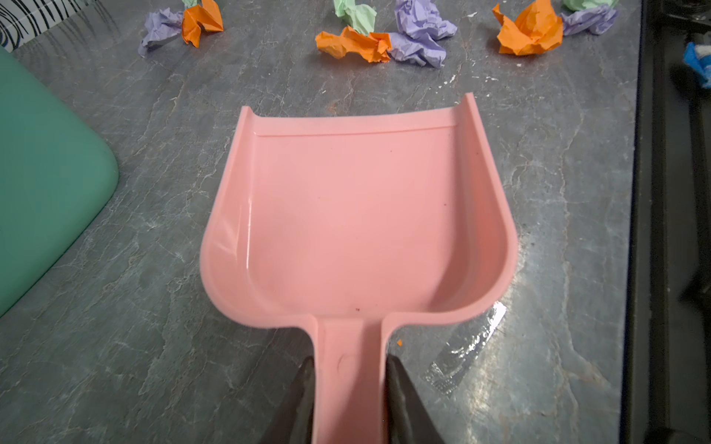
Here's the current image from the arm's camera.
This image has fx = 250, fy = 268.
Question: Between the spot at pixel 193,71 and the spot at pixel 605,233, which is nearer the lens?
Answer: The spot at pixel 605,233.

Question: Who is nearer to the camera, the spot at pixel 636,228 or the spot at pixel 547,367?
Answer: The spot at pixel 547,367.

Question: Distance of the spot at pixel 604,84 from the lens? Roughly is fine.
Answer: Roughly 0.26 m.

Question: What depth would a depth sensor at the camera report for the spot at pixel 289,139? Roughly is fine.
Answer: Roughly 0.16 m.

